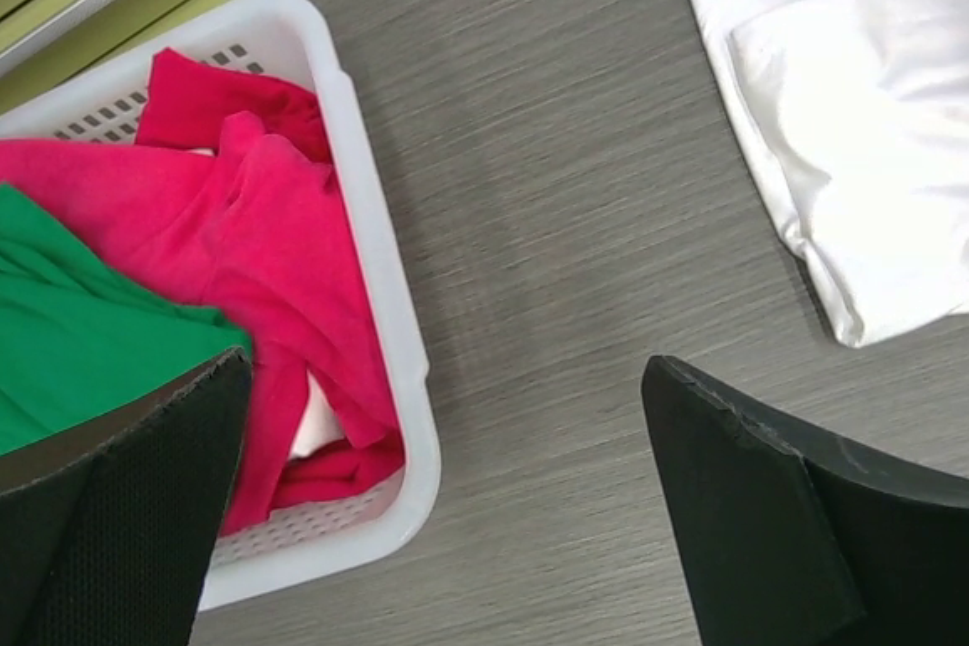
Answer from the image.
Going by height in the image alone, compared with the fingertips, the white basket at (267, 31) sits higher.
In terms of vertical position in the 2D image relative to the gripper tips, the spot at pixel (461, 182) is further up.
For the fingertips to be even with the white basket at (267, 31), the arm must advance 22 cm.
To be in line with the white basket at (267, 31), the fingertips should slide 9 cm left.
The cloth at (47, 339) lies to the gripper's left.
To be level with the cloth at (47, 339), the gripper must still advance 9 cm.
